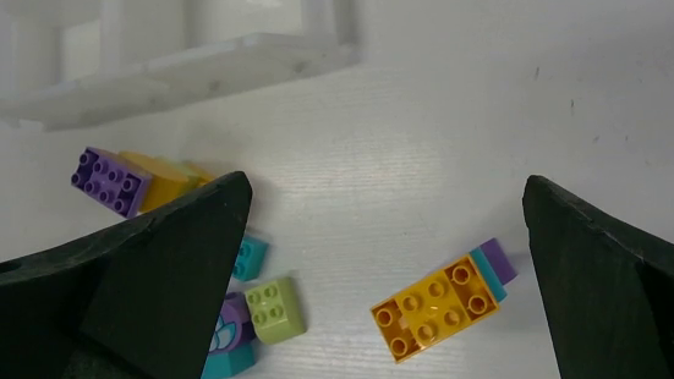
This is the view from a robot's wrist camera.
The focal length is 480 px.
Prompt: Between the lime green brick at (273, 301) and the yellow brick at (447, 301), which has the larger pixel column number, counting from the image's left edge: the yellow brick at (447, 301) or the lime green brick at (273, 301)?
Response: the yellow brick

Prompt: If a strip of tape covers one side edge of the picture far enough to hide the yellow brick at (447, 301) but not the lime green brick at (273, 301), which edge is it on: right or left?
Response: right

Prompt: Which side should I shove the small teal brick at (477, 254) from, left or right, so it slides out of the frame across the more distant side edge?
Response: right

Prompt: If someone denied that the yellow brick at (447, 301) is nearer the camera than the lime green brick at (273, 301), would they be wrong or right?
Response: wrong

